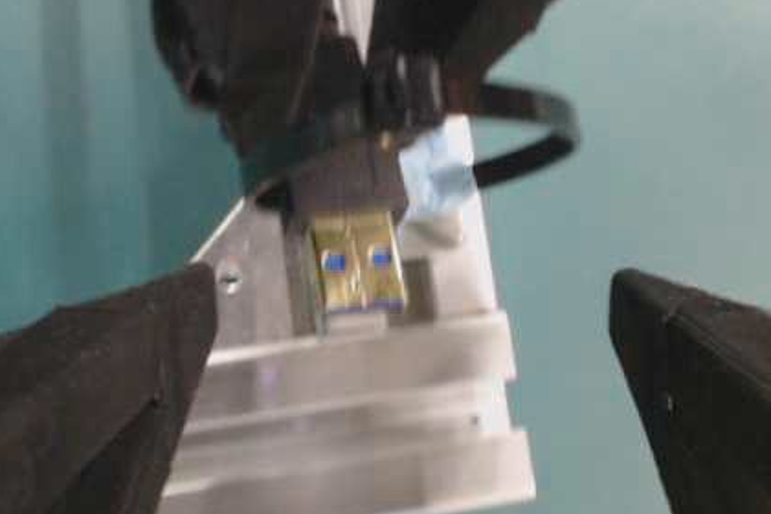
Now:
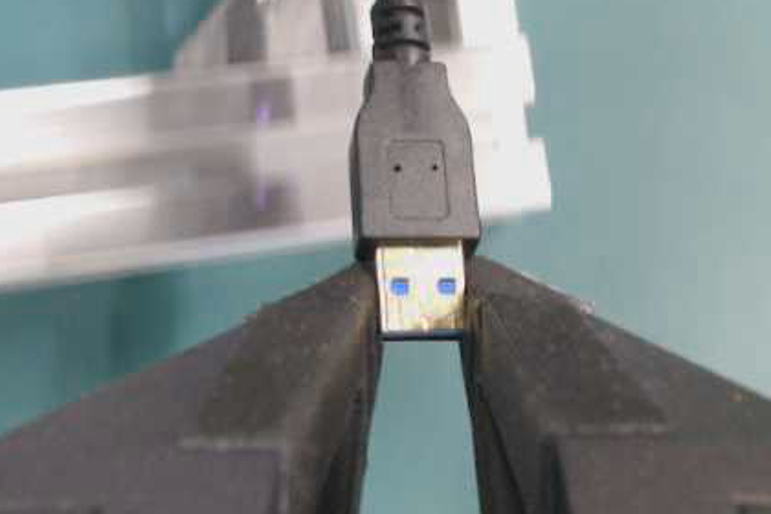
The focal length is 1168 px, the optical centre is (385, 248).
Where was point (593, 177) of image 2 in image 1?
[582, 433]
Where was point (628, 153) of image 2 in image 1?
[619, 406]
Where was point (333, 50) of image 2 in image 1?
[298, 331]
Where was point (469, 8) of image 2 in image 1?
[444, 283]
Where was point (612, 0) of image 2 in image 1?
[598, 244]
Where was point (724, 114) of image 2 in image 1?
hidden
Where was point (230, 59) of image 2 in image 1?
hidden
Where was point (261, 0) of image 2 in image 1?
[223, 272]
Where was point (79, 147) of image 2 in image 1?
hidden
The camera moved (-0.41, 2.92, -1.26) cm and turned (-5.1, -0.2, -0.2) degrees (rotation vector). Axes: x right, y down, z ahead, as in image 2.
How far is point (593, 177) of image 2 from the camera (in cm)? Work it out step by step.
Match in image 1: (582, 433)
Lens distortion: small
Without the rotation = (582, 433) rotated by (5.1, 0.2, 0.2) degrees = (584, 328)
Shift in y = 328 - 177 = 151 px
Pixels from centre = 328 - 248 = 80 px
Depth = (focal length * move down - pixels from centre * move ahead) / shift = (1168 * 2.92 - 80 * (-1.26)) / 151 = (3410.56 - (-100.8)) / 151 = 3511.36 / 151 = 23.3 cm
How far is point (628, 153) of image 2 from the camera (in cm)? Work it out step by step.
Match in image 1: (619, 406)
Lens distortion: small
Without the rotation = (619, 406) rotated by (5.1, 0.2, 0.2) degrees = (621, 302)
Shift in y = 302 - 153 = 149 px
Pixels from centre = 302 - 248 = 54 px
Depth = (focal length * move down - pixels from centre * move ahead) / shift = (1168 * 2.92 - 54 * (-1.26)) / 149 = (3410.56 - (-68.04)) / 149 = 3478.6 / 149 = 23.3 cm
